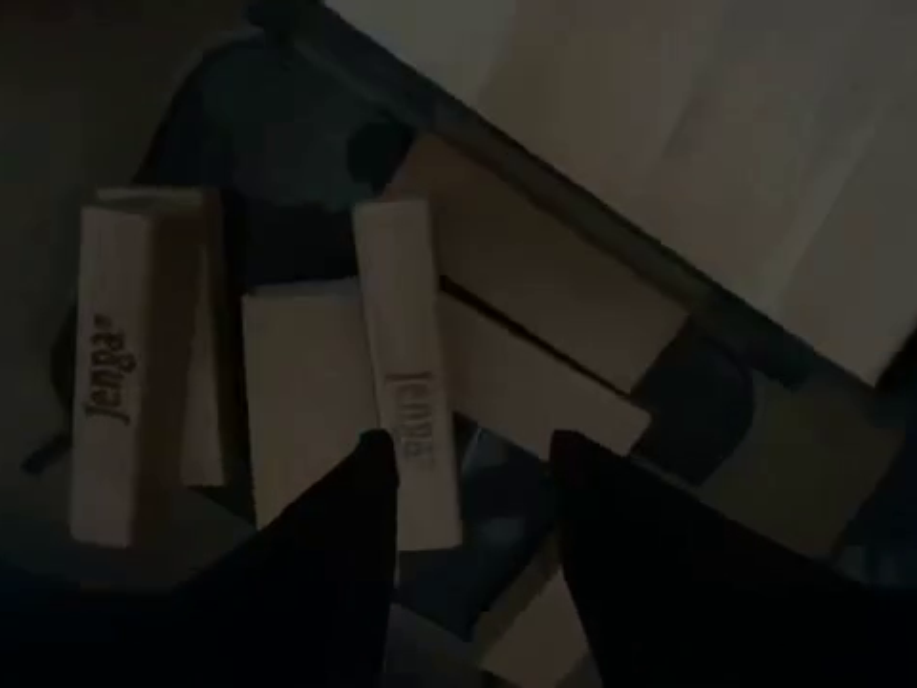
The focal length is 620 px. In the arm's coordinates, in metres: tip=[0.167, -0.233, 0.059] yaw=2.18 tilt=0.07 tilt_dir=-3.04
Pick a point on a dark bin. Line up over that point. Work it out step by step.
Dark bin: pixel (16, 230)
Where the gripper would land: (456, 374)
Error right in the picture ≈ -0.115 m
Error up in the picture ≈ 0.034 m
Picture right, in the arm's axes = (cos(yaw), sin(yaw)) = (cos(2.18), sin(2.18)) = (-0.572, 0.820)
Picture up, in the arm's axes = (-sin(yaw), cos(yaw)) = (-0.820, -0.572)
Move = error right * picture right + error up * picture up = -0.115 * (-0.572, 0.820) + 0.034 * (-0.820, -0.572) = (0.038, -0.114) m
New position = tip + move = (0.167, -0.233) + (0.038, -0.114) = (0.205, -0.347) m
Length of the move = sqrt(0.038^2 + (-0.114)^2) = 0.120 m
Lined up already (within 0.02 m)? 0.120 >= 0.02, so no
